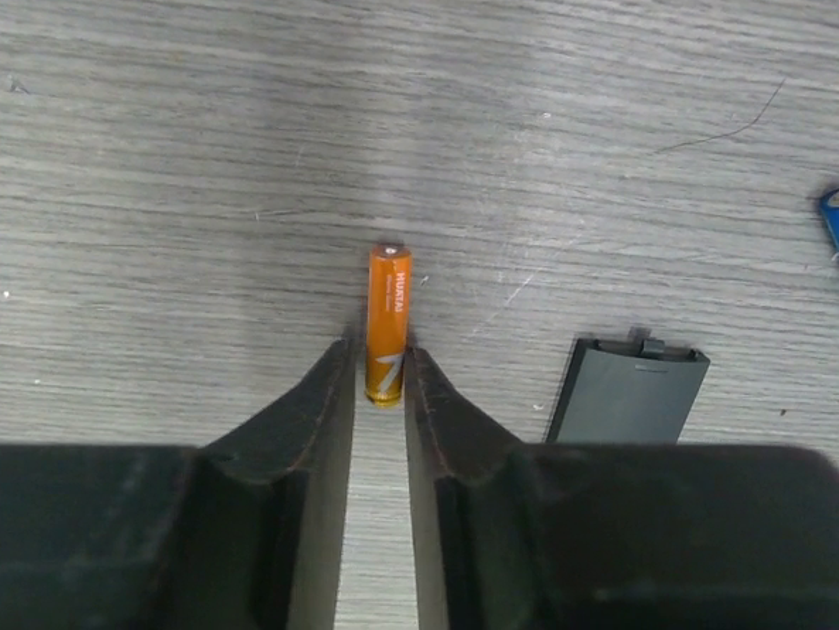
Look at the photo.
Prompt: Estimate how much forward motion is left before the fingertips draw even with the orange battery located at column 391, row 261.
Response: 1.0 centimetres

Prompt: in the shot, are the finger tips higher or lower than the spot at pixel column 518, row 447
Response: higher

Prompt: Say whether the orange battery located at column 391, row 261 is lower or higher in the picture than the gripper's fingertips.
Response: higher

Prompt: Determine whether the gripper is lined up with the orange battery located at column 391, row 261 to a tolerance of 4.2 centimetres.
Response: yes

